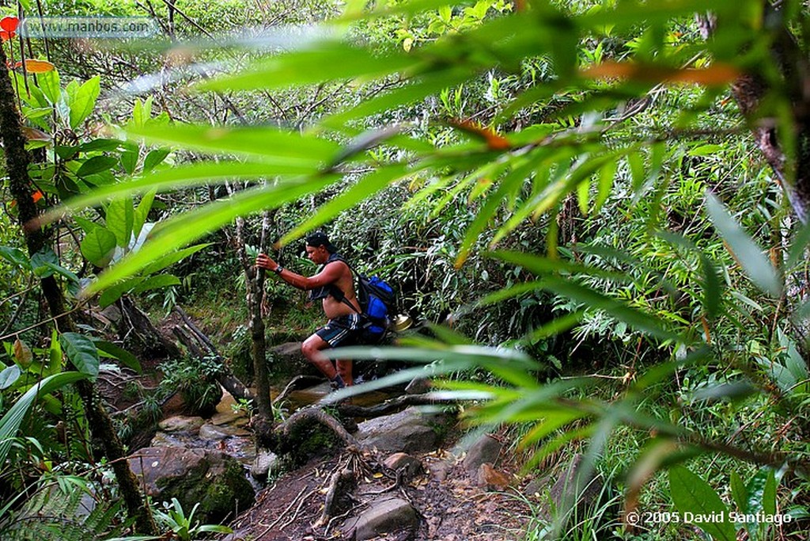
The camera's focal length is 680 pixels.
From where this photo was taken, how far away is the rock at (x=194, y=479)?
About 4.61 metres.

dist the rock at (x=194, y=479) to point (x=25, y=196)?
It's about 3.10 metres.

I'd like the distance from the camera to point (x=13, y=146).
Looks like 1.99 metres.

Work out how far point (x=440, y=424) is from the camera's viewpoint.
The depth is 4.90 metres.

Which one is closer up, point (x=25, y=196) or point (x=489, y=326)?
Point (x=25, y=196) is the nearer one.

